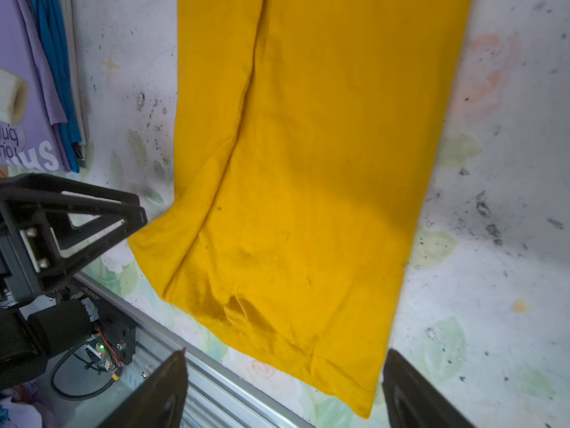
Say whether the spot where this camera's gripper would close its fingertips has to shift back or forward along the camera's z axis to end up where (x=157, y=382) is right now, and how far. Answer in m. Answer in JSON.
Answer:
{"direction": "back", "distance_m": 0.020}

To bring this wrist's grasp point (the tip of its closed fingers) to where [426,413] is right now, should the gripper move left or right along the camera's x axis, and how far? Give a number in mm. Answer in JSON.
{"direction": "right", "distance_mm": 39}

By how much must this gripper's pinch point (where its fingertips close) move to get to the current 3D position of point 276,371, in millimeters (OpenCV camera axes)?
(-7, 92, 139)

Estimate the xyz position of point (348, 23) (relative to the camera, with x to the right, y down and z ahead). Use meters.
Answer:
(0.042, -0.115, 0.161)

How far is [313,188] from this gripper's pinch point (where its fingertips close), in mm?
122

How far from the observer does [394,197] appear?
0.530 feet

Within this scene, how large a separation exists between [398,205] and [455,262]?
0.049 m

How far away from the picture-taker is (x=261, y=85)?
0.192m

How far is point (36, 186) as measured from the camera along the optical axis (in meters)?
0.205

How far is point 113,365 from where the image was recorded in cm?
34.1

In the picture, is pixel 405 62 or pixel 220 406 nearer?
pixel 405 62

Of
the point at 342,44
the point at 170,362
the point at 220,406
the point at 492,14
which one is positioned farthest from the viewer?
the point at 220,406

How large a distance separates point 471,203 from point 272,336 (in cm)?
18.4

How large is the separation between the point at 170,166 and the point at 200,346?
0.635ft

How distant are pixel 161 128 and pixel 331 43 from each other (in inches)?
7.15

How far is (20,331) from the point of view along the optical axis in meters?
0.262

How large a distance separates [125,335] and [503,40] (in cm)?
46.6

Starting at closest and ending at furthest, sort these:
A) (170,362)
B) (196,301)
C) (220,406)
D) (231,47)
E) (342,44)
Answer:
(170,362) < (342,44) < (231,47) < (196,301) < (220,406)

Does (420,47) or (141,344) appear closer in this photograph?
(420,47)

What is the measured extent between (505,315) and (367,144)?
0.431 feet

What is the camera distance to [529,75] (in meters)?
0.128

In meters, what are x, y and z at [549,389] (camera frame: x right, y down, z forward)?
(0.160, 0.099, 0.139)

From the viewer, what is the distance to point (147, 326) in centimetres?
31.4

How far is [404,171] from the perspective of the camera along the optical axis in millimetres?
157

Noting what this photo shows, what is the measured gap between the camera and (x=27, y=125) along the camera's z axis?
291mm

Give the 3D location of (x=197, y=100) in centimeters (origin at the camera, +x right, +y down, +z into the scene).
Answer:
(-7.7, -9.3, 21.5)
